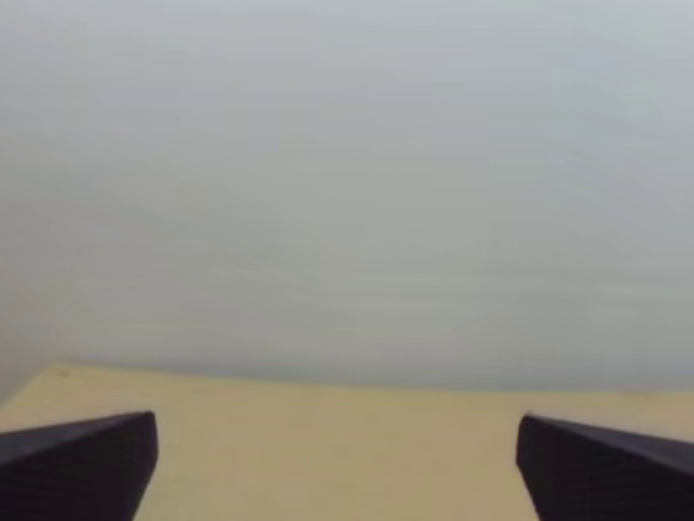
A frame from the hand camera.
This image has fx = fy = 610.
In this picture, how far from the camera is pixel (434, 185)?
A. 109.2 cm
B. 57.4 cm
B
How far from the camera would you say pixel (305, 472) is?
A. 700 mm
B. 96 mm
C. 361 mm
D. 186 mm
C
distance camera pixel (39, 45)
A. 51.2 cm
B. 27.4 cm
A
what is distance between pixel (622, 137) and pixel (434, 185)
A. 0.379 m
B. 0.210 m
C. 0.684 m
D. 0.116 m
B
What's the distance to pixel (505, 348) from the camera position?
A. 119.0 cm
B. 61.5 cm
B
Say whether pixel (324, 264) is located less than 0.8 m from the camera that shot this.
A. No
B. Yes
B
